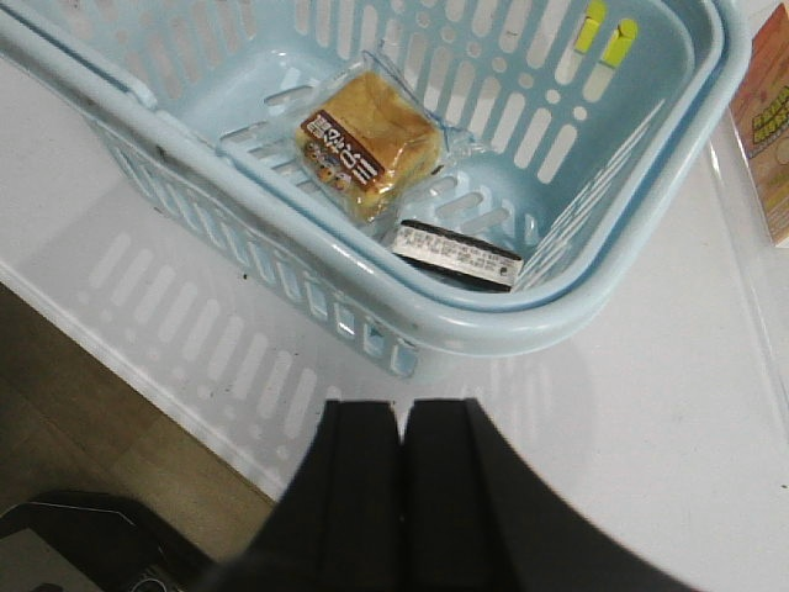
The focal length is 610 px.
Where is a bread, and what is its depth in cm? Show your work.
Location: (367, 144)
Endpoints: (330, 98), (407, 187)
Apparent size = sqrt((407 - 330)^2 + (187 - 98)^2) = 118 px
Physical size ≈ 7.6 cm
Distance from the camera = focal length * physical size / apparent size = 610 * 7.6 / 118 = 39.3 cm
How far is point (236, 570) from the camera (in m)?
0.068
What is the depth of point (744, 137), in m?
0.467
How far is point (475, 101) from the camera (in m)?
0.402
